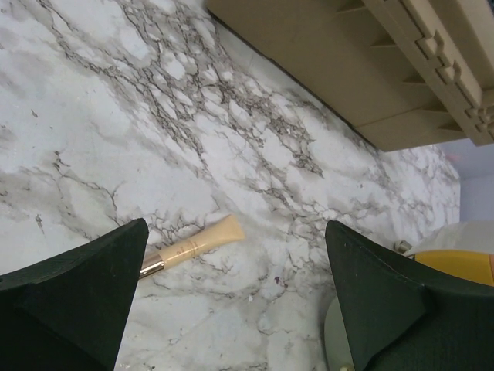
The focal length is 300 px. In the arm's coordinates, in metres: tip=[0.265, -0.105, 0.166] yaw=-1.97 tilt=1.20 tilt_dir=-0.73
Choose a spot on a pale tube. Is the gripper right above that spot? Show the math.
Pale tube: pixel (197, 245)
Going straight down, the gripper lands at: (130, 238)
Error right in the picture ≈ 0.057 m
Error up in the picture ≈ -0.005 m
Picture right, in the arm's axes = (cos(yaw), sin(yaw)) = (cos(-1.97), sin(-1.97)) = (-0.389, -0.921)
Picture up, in the arm's axes = (-sin(yaw), cos(yaw)) = (0.921, -0.389)
Move = error right · picture right + error up · picture up = 0.057 · (-0.389, -0.921) + (-0.005) · (0.921, -0.389) = (-0.027, -0.051) m
New position = tip + move = (0.265, -0.105) + (-0.027, -0.051) = (0.238, -0.156) m
Length of the move = √((-0.027)² + (-0.051)²) = 0.058 m
Lined up (within 0.02 m)? 0.058 ≥ 0.02, so no
